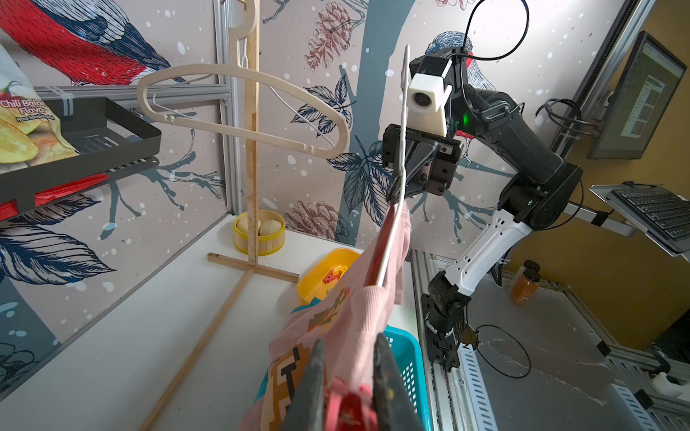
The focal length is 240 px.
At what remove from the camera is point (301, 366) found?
0.651ft

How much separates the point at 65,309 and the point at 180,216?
32.1 centimetres

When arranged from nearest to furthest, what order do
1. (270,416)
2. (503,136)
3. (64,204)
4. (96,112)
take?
(270,416) < (503,136) < (96,112) < (64,204)

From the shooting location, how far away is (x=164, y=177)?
0.685 meters

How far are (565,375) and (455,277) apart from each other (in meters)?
0.365

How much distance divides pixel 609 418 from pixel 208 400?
2.699 ft

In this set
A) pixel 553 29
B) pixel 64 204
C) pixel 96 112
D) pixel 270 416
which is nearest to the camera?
pixel 270 416

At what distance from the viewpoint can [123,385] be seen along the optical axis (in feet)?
1.411

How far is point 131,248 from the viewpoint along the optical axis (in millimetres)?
617

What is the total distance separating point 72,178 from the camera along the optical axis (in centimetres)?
32.0

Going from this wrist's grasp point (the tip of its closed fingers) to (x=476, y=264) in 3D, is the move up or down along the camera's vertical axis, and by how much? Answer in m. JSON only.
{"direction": "down", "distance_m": 0.060}

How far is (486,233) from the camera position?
0.540 meters

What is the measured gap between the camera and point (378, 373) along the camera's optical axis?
0.250ft

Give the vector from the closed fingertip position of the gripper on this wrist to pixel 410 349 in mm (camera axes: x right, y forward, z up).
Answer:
(130, 377, -203)

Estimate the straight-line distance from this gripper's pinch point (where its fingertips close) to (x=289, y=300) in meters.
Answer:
0.593

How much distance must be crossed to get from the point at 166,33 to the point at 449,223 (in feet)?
3.150

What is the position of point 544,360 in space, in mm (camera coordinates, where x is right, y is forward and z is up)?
(507, 610, -355)

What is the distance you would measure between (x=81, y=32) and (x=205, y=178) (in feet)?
1.490

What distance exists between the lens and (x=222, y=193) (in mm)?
950

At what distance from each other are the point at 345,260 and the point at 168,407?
0.501 meters

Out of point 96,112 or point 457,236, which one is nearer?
point 96,112

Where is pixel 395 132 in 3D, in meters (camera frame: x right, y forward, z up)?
(0.069, 0.319, 0.096)

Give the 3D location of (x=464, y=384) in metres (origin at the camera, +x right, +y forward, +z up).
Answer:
(0.266, 0.530, -0.356)

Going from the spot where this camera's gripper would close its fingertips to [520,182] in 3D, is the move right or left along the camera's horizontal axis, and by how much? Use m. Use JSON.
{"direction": "right", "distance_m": 0.359}

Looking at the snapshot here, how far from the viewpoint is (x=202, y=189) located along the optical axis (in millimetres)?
842

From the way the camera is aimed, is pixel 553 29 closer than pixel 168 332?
No

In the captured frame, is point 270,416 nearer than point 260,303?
Yes
